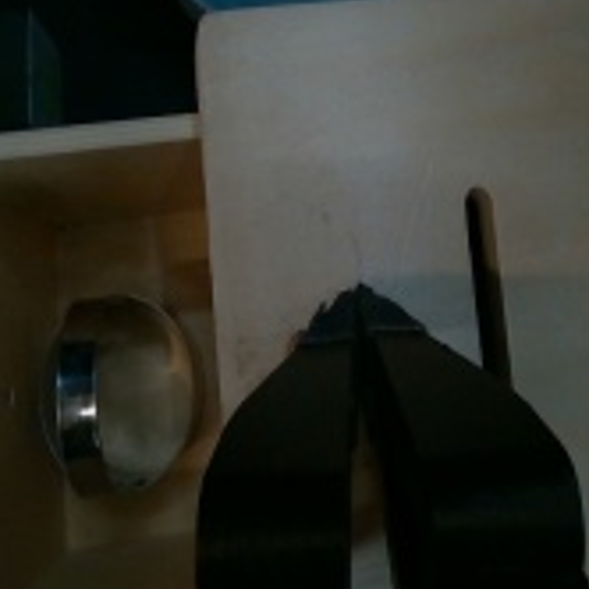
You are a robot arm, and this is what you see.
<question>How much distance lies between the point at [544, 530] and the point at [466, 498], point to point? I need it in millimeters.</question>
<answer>Roughly 10 millimeters.</answer>
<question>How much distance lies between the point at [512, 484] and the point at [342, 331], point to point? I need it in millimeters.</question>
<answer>Roughly 50 millimeters.</answer>
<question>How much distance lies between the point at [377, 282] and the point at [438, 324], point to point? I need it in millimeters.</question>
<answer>Roughly 17 millimeters.</answer>
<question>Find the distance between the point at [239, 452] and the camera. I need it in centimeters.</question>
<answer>Roughly 8.0 centimeters.</answer>
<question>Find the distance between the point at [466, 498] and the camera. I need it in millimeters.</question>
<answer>Roughly 71 millimeters.</answer>
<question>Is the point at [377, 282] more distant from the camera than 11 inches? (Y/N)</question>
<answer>N.</answer>
